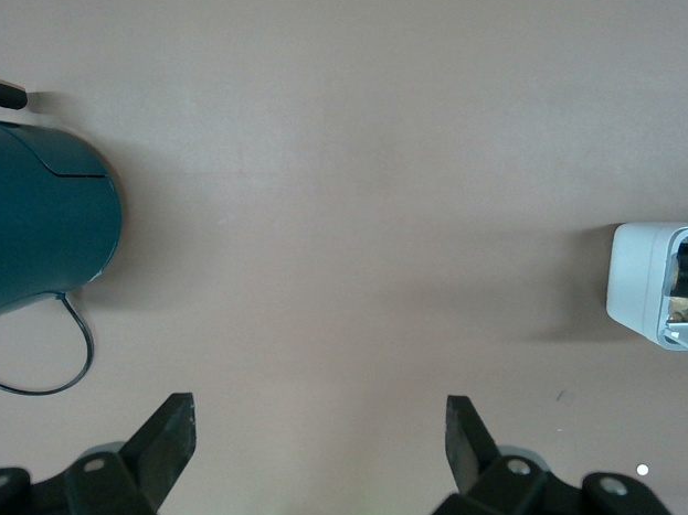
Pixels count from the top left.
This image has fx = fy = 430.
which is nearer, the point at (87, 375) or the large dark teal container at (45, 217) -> large dark teal container at (45, 217)
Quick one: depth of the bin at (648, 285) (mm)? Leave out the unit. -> 515
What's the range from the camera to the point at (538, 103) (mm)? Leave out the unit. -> 574
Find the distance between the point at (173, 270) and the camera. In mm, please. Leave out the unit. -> 618
